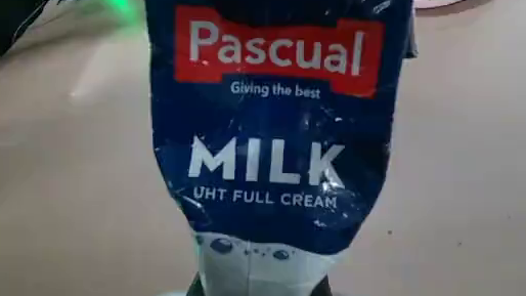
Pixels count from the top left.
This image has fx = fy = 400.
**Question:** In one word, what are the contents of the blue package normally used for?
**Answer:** Drinking

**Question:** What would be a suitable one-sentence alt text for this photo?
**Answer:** A close-up of a dark blue Pascual UHT full cream milk package in front of a plain beige surface.

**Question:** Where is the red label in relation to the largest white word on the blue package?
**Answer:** The red label is above the word MILK on the package.

**Question:** wrist view, fingers at the milk carton seen at (278, 101), up or down?
**Answer:** up

